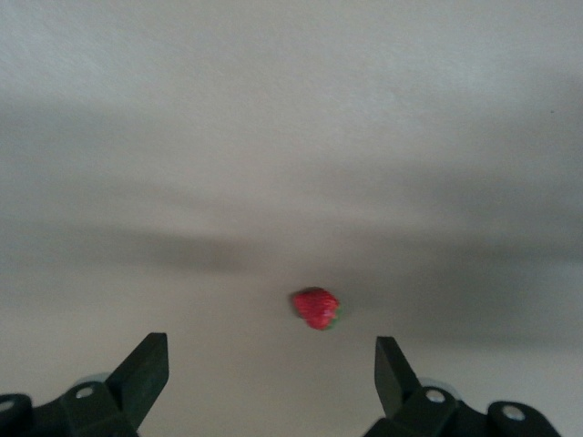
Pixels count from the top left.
* **width across the red strawberry at [316, 305]:** 37 mm
